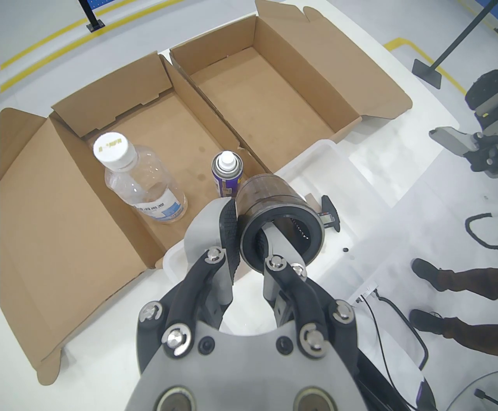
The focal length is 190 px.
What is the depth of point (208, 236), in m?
0.106
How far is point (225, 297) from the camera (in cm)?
9.9
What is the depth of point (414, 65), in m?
1.497
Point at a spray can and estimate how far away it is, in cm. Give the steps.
Pixel: (227, 167)
Edge pixels: (213, 173), (242, 173)
Apparent size = 242 − 213 = 29 px
Physical size ≈ 4.0 cm
Depth = focal length × physical size ÷ apparent size = 190 × 4.0 ÷ 29 = 26.2 cm
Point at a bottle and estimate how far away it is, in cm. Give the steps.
Pixel: (137, 176)
Edge pixels: (121, 198), (158, 157)
Apparent size = √((158 − 121)² + (198 − 157)²) = 55 px
Physical size ≈ 5.9 cm
Depth = focal length × physical size ÷ apparent size = 190 × 5.9 ÷ 55 = 20.4 cm
